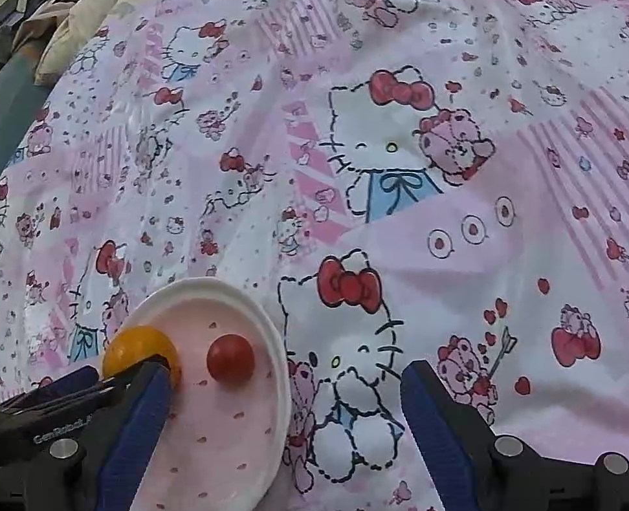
farther from lens, the spot at pixel [320, 440] or the spot at pixel [39, 231] = The spot at pixel [39, 231]
depth at the spot at pixel [99, 349] = 32.8 cm
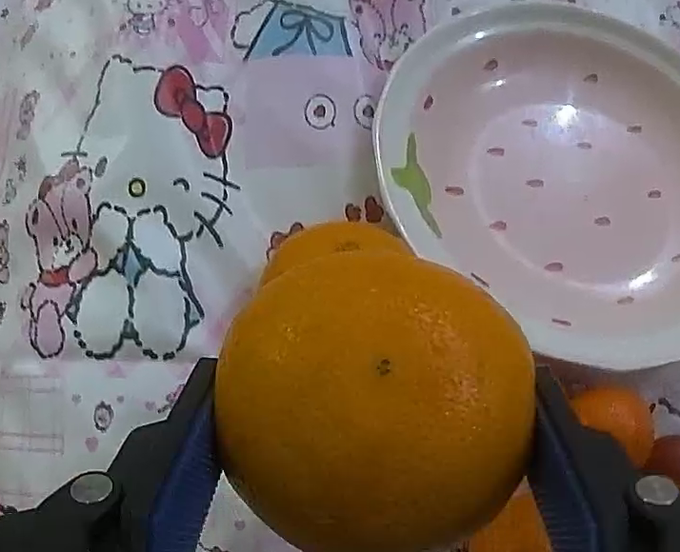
farther from lens, the spot at pixel [230, 188] or the spot at pixel [130, 499] = The spot at pixel [230, 188]
depth at the spot at pixel [564, 224] = 25.7 cm
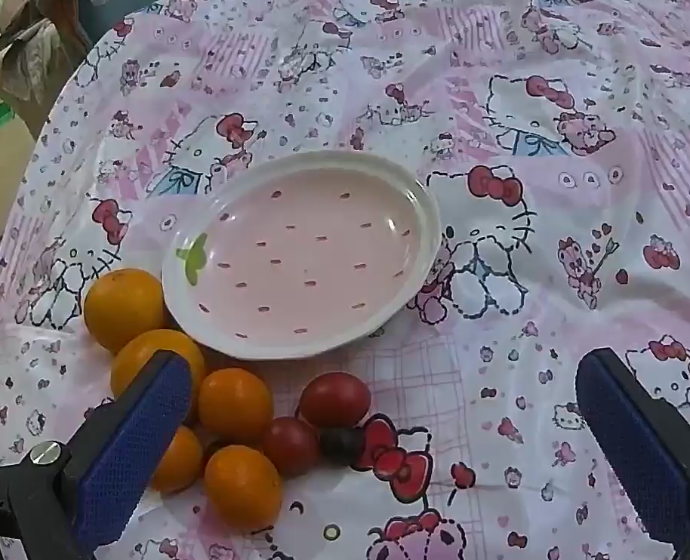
farther from lens, the spot at pixel [155, 370] or the spot at pixel [397, 512] = The spot at pixel [397, 512]
depth at the spot at pixel [171, 206] = 38.2 cm
